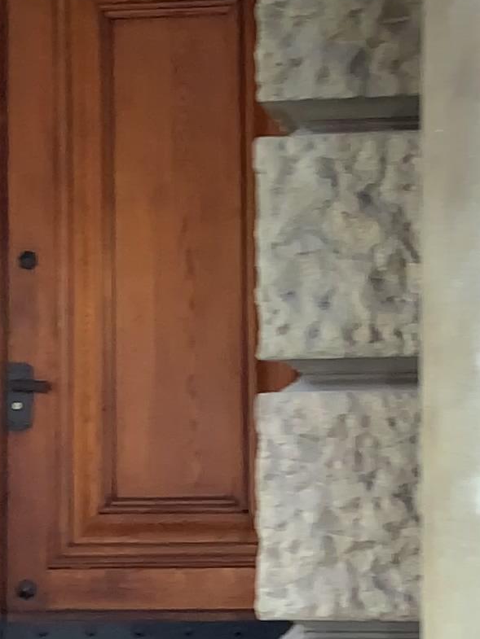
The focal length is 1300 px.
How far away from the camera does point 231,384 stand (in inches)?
167

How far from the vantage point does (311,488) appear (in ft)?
8.23

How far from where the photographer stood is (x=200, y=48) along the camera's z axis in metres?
4.35

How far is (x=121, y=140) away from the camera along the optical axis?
441cm

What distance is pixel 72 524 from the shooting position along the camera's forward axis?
14.3 ft

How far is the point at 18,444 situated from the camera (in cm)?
441

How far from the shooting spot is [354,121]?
256cm

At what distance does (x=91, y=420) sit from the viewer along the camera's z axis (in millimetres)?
4364
